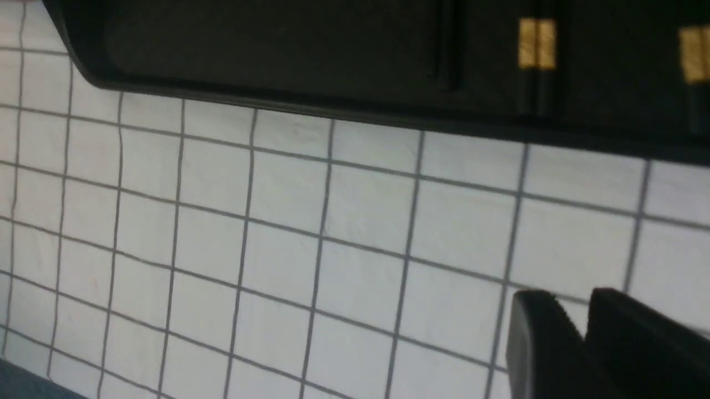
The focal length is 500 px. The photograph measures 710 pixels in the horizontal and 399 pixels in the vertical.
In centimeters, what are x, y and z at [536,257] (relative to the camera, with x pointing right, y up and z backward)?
(8.3, -2.5, -22.9)

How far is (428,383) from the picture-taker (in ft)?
0.838

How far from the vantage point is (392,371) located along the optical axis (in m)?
0.264

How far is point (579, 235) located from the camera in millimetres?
221

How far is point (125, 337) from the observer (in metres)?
0.343

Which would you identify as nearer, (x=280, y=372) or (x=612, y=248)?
(x=612, y=248)

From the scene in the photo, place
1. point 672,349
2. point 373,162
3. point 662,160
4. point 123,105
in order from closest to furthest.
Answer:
point 672,349
point 662,160
point 373,162
point 123,105

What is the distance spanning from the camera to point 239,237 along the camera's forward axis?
294 millimetres

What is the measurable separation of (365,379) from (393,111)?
0.475 ft

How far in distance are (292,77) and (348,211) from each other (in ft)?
0.243

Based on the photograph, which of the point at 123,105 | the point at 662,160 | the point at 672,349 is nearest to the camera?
the point at 672,349

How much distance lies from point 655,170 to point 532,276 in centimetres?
6.7

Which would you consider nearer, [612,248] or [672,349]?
[672,349]

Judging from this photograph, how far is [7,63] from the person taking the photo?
350 millimetres

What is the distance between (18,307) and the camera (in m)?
0.380

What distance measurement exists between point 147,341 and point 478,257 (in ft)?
0.753

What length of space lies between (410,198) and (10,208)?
0.996 ft

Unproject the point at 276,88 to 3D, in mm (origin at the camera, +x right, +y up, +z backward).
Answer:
(-41, 60, -260)

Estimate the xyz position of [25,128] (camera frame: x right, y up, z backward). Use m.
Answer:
(-0.231, 0.052, -0.352)

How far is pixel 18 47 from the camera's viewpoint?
34.4cm

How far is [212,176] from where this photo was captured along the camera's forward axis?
0.966ft

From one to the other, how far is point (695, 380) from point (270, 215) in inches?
8.88

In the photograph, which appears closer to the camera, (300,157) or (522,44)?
(522,44)
